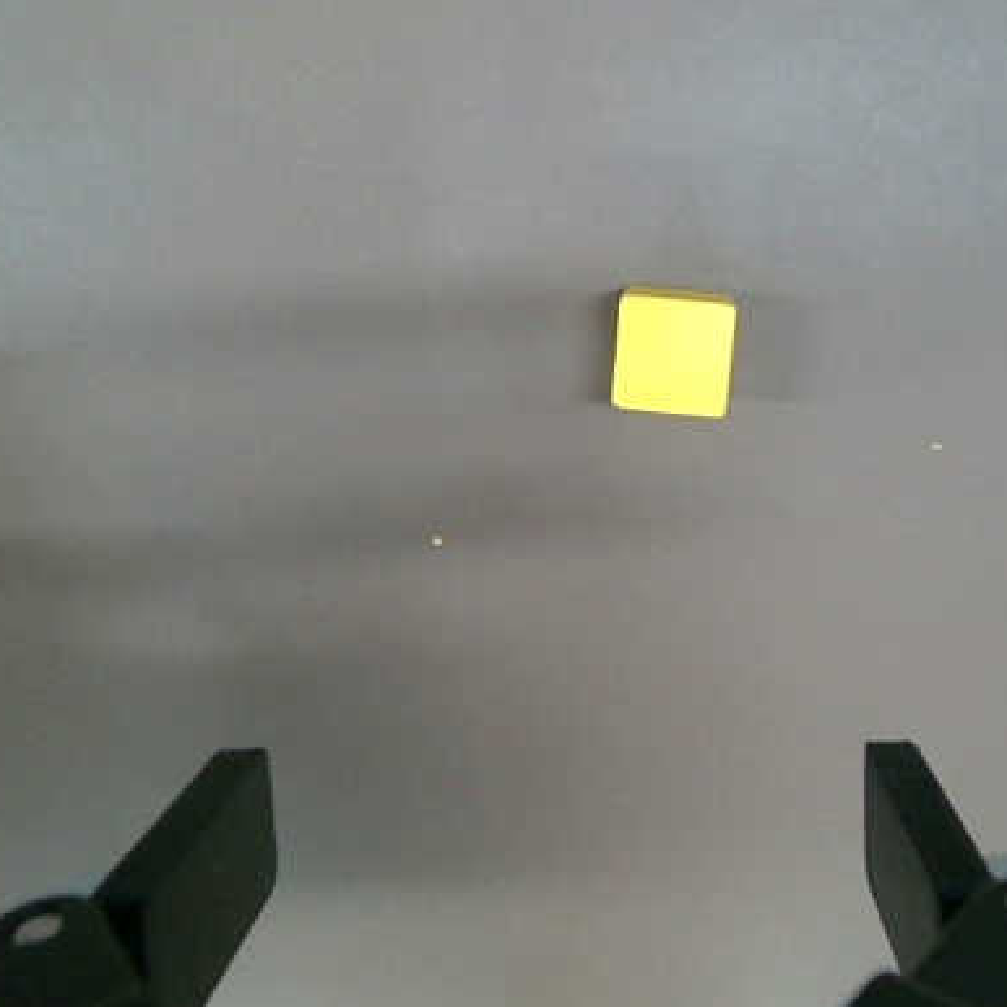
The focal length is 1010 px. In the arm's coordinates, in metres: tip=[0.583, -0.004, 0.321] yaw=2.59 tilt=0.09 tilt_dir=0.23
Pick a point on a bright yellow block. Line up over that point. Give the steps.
Bright yellow block: at (672, 360)
Going straight down, the gripper lands at: (650, 399)
Gap right in the picture ≈ 0.012 m
Gap up in the picture ≈ 0.025 m
Picture right, in the arm's axes = (cos(yaw), sin(yaw)) = (cos(2.59), sin(2.59)) = (-0.852, 0.524)
Picture up, in the arm's axes = (-sin(yaw), cos(yaw)) = (-0.524, -0.852)
Move = gap right * picture right + gap up * picture up = 0.012 * (-0.852, 0.524) + 0.025 * (-0.524, -0.852) = (-0.023, -0.015) m
New position = tip + move = (0.583, -0.004) + (-0.023, -0.015) = (0.560, -0.019) m
Length of the move = sqrt((-0.023)^2 + (-0.015)^2) = 0.027 m
Lined up before moving (within 0.02 m)? 0.027 >= 0.02, so no
